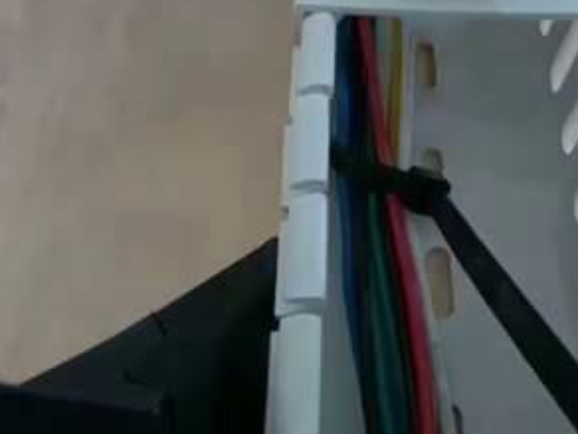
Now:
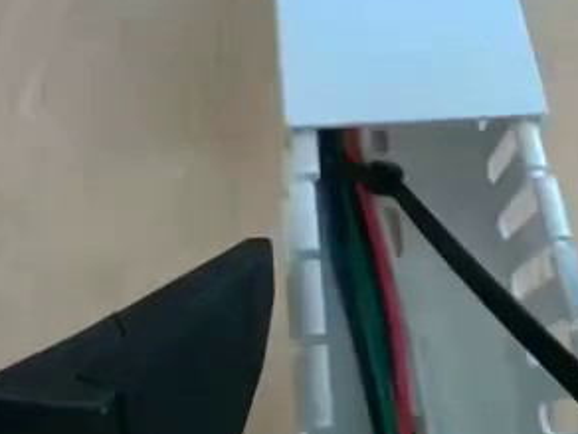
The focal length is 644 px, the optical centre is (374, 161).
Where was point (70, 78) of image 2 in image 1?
[163, 10]
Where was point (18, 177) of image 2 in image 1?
[95, 110]
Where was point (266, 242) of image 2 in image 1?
on the gripper
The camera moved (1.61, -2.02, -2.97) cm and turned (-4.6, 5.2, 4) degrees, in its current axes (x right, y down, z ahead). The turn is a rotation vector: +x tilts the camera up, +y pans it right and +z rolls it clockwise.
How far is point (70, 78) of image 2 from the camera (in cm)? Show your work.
Same point in image 1: (163, 10)
Lens distortion: small
Without the rotation = (163, 10) rotated by (4.6, -5.2, -4) degrees = (78, -34)
Disparity in y = -34 - 78 = -112 px
Pixels from centre = -34 - 161 = -195 px
Depth = (focal length · move down - pixels from centre · move ahead) / disparity = (644 · (-2.02) - (-195) · (-2.97)) / (-112) = (-1300.88 - 579.15) / (-112) = -1880.03 / (-112) = 16.8 cm
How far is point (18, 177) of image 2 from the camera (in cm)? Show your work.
Same point in image 1: (95, 110)
Lens distortion: small
Without the rotation = (95, 110) rotated by (4.6, -5.2, -4) degrees = (15, 77)
Disparity in y = 77 - 177 = -100 px
Pixels from centre = 77 - 161 = -84 px
Depth = (focal length · move down - pixels from centre · move ahead) / disparity = (644 · (-2.02) - (-84) · (-2.97)) / (-100) = (-1300.88 - 249.48) / (-100) = -1550.36 / (-100) = 15.5 cm
